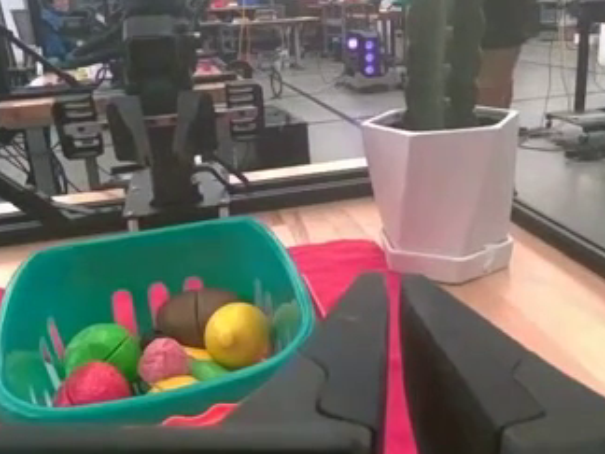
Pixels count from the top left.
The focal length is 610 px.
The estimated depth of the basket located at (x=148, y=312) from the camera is 48 centimeters.
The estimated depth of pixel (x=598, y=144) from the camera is 410 centimeters.
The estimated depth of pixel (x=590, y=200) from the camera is 339 centimeters.
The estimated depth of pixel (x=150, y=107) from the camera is 55 centimeters.
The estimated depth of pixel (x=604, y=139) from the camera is 411 centimeters.
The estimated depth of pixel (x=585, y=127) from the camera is 422 centimeters.
